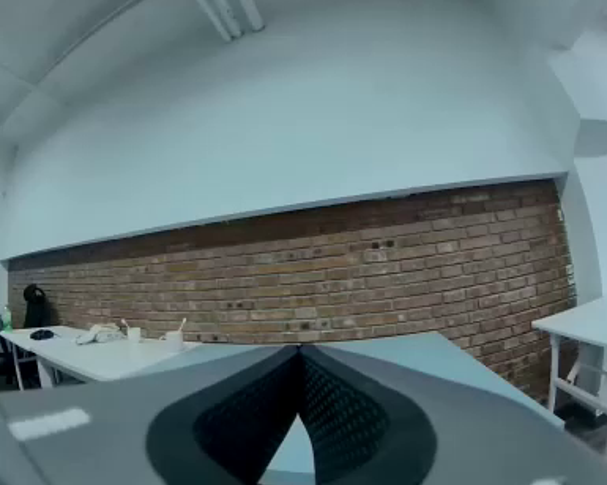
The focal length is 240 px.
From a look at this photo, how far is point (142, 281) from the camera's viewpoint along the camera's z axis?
1.302 meters

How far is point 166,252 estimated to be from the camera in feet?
4.228

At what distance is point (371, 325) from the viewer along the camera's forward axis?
102.4 cm

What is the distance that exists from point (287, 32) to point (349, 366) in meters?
1.779

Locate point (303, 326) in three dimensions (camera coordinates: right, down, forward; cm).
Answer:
(0.0, 39.4, 108.4)

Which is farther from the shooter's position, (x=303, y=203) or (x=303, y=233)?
(x=303, y=233)

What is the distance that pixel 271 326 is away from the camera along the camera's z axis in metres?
1.112

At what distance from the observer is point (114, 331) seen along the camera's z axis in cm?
113.1

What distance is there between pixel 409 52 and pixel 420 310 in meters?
1.340

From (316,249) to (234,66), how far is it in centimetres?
123.5

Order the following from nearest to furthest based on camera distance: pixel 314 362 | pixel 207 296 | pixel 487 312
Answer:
pixel 314 362
pixel 487 312
pixel 207 296

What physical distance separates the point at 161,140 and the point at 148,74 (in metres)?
0.781

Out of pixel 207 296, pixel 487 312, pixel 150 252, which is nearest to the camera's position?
pixel 487 312

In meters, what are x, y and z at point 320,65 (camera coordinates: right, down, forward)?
(0.098, -0.971, 1.116)

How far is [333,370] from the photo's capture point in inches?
3.36

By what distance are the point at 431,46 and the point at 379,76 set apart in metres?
0.407

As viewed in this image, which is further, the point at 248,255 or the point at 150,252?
the point at 150,252

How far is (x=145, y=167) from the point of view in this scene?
4.181 ft

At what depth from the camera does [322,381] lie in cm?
8.9

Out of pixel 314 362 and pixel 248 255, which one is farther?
pixel 248 255

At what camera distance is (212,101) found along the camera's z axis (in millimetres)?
1232

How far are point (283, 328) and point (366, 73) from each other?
1.357 meters

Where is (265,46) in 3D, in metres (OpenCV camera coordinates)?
(-0.235, -1.227, 1.217)
